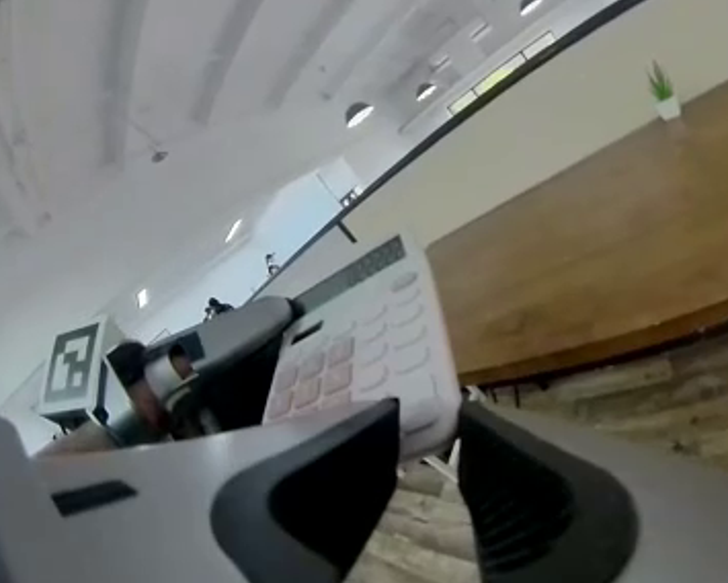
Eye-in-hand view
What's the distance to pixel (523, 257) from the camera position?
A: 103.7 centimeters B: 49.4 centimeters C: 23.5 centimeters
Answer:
B
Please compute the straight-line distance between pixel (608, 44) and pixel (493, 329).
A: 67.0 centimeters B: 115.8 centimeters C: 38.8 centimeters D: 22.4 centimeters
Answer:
A
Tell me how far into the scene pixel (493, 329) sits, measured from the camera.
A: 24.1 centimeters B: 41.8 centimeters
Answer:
B
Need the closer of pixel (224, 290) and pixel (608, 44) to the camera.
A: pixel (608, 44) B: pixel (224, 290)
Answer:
A
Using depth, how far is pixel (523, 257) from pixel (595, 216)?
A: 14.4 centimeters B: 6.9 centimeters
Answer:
A
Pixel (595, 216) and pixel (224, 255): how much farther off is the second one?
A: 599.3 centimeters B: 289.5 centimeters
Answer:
A
